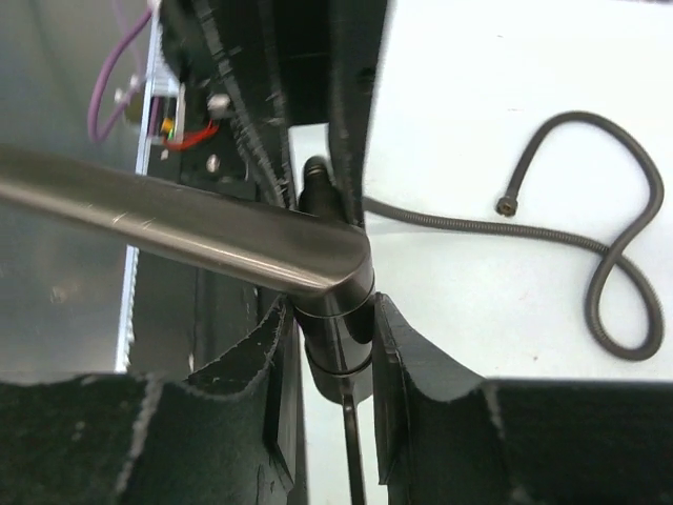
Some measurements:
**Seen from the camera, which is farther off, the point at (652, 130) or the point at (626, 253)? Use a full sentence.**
In this photo, of the point at (652, 130) and the point at (626, 253), the more distant one is the point at (652, 130).

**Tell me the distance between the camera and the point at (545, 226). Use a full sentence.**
The camera is separated from the point at (545, 226) by 497 millimeters.

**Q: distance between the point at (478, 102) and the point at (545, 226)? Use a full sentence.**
The point at (545, 226) lies at a distance from the point at (478, 102) of about 194 millimeters.

